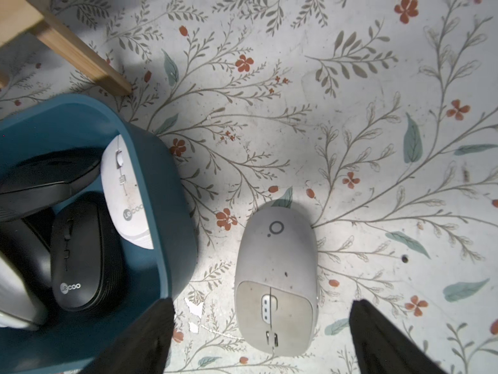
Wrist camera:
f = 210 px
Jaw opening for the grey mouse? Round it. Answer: 6 cm
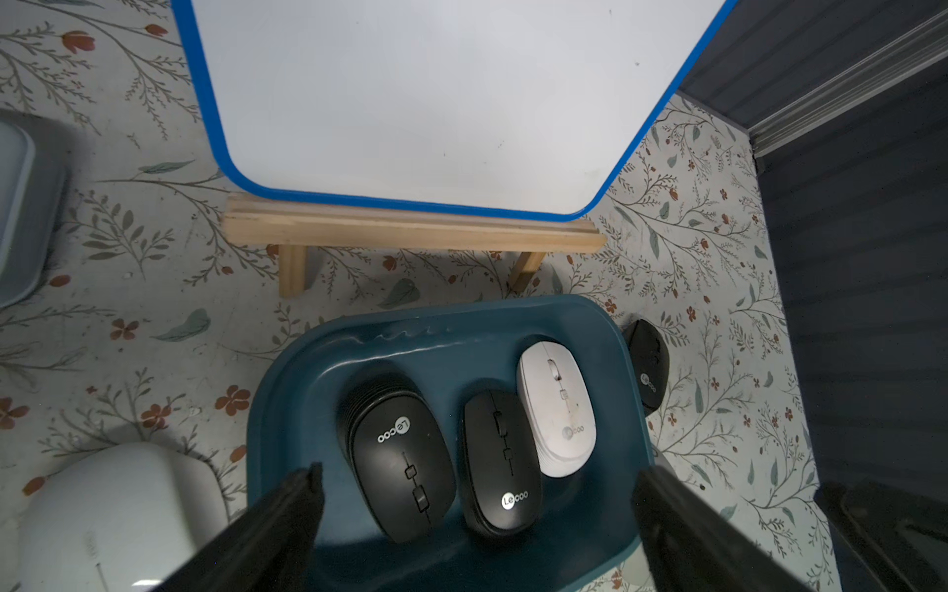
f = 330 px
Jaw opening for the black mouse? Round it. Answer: 6 cm
